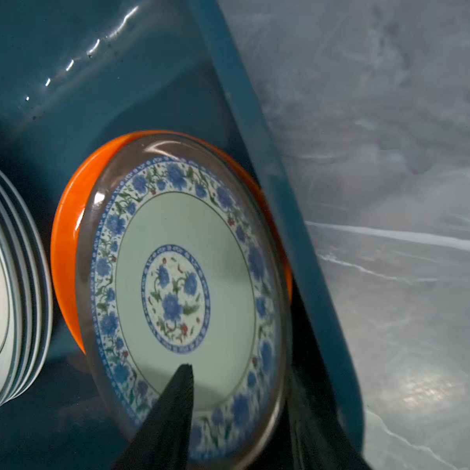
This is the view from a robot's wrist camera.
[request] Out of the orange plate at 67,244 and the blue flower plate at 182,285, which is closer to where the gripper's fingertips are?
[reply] blue flower plate
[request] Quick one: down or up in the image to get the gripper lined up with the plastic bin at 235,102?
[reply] up
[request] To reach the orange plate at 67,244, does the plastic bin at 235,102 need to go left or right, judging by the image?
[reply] left
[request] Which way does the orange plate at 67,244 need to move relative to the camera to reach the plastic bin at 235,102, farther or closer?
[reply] closer
